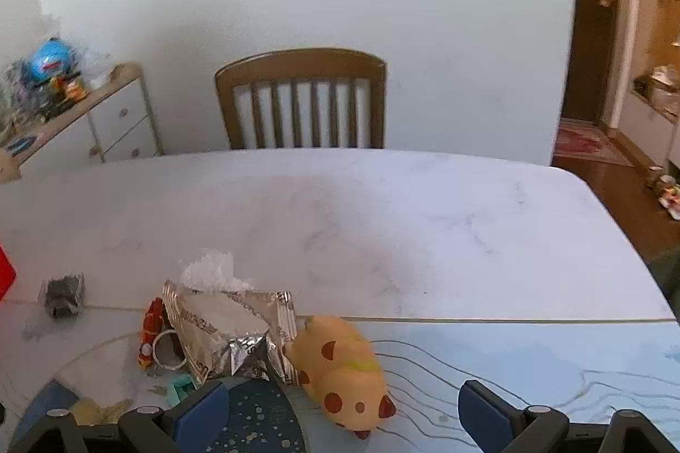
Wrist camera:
If you edit the photo so the foil packet at (227,331) and the spotted toy trade places, would the spotted toy then be on the right or left of the foil packet at (227,331)? -> left
Suppose two grippers wait at opposite side edges of the image. Which one, left or right, has the shorter reach to the foil packet at (227,331)? -> left
